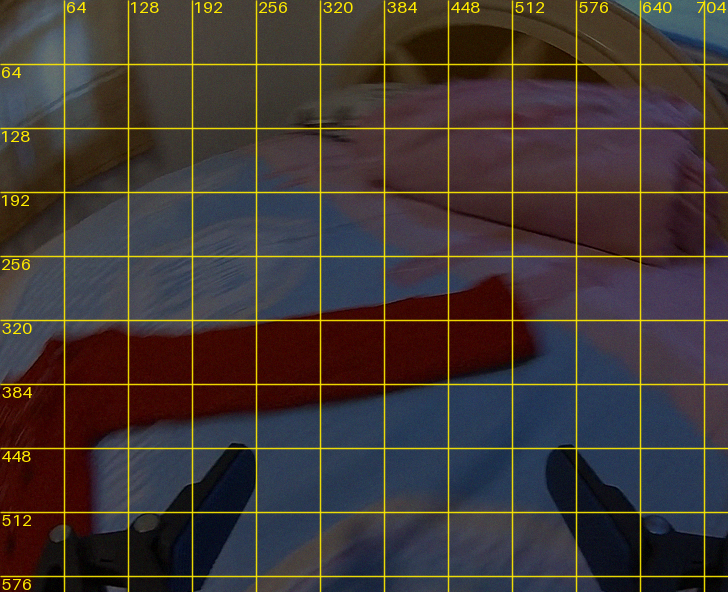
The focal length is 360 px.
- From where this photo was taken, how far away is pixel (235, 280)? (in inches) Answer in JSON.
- {"estimate_in": 16.5}
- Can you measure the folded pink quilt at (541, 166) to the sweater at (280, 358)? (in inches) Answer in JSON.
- {"estimate_in": 14.1}
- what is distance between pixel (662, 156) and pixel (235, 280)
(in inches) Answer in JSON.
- {"estimate_in": 21.3}
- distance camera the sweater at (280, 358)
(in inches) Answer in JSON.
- {"estimate_in": 11.1}
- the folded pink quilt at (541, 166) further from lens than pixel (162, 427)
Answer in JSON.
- {"estimate": true}
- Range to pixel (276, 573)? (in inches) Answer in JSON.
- {"estimate_in": 5.0}
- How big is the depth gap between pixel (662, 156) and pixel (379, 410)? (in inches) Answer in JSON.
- {"estimate_in": 2.9}
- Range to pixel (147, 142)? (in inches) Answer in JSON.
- {"estimate_in": 67.7}
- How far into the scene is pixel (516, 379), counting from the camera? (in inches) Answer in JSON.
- {"estimate_in": 8.3}
